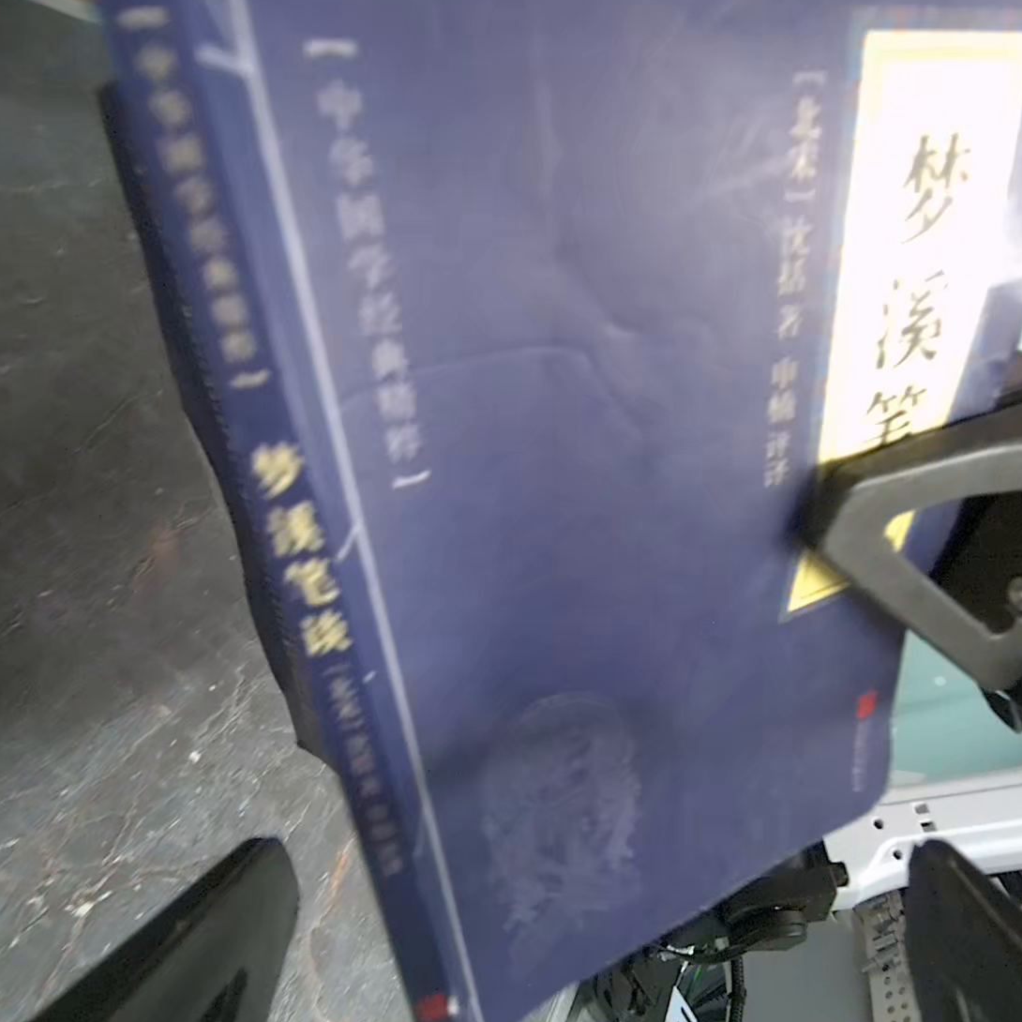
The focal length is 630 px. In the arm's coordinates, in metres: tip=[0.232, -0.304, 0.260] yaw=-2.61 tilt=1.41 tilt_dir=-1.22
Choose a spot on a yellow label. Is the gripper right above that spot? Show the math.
Yellow label: at (941, 82)
Spot straight below the gripper: (488, 923)
Error right in the image ≈ -0.030 m, ignoring height (the point only appears right of the landing spot because of the viewpoint)
Error up in the image ≈ 0.067 m
Image right, in the arm's axes = (cos(yaw), sin(yaw)) = (cos(-2.61), sin(-2.61)) = (-0.862, -0.507)
Image up, in the arm's axes = (-sin(yaw), cos(yaw)) = (0.507, -0.862)
Move = error right * image right + error up * image up = -0.030 * (-0.862, -0.507) + 0.067 * (0.507, -0.862) = (0.060, -0.043) m
New position = tip + move = (0.232, -0.304) + (0.060, -0.043) = (0.292, -0.347) m
Length of the move = sqrt(0.060^2 + (-0.043)^2) = 0.074 m
Lined up (within 0.02 m)? 0.074 >= 0.02, so no
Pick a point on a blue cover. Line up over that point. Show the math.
Blue cover: at (473, 191)
Spot straight below the gripper: (488, 923)
Error right in the image ≈ -0.069 m
Error up in the image ≈ 0.033 m
Image right, in the arm's axes = (cos(yaw), sin(yaw)) = (cos(-2.61), sin(-2.61)) = (-0.862, -0.507)
Image up, in the arm's axes = (-sin(yaw), cos(yaw)) = (0.507, -0.862)
Move = error right * image right + error up * image up = -0.069 * (-0.862, -0.507) + 0.033 * (0.507, -0.862) = (0.076, 0.007) m
New position = tip + move = (0.232, -0.304) + (0.076, 0.007) = (0.308, -0.297) m
Length of the move = sqrt(0.076^2 + 0.007^2) = 0.076 m
Lined up to begin with (within 0.02 m)? 0.076 >= 0.02, so no
